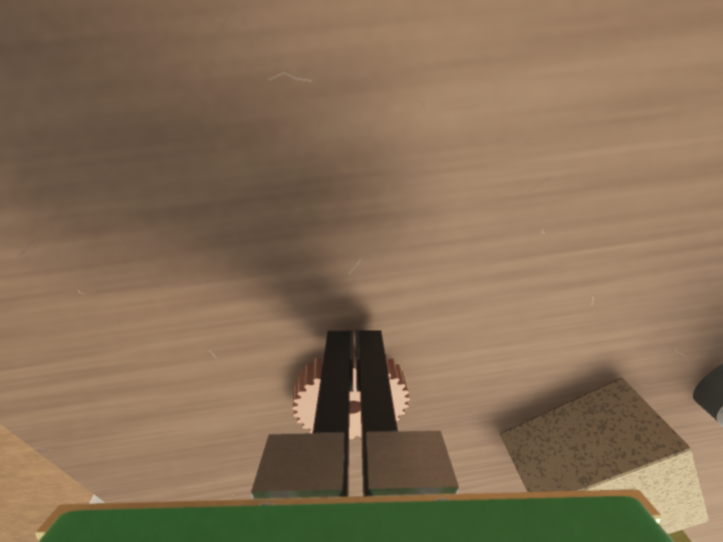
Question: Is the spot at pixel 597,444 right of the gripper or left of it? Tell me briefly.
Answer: Should be right.

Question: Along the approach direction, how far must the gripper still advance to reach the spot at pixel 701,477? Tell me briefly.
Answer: Approx. 0.082 m.

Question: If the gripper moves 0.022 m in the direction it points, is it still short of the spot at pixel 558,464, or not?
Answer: No.

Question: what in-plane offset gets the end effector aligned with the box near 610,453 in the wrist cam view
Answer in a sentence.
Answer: Move the gripper 0.136 m right and 0.072 m down.

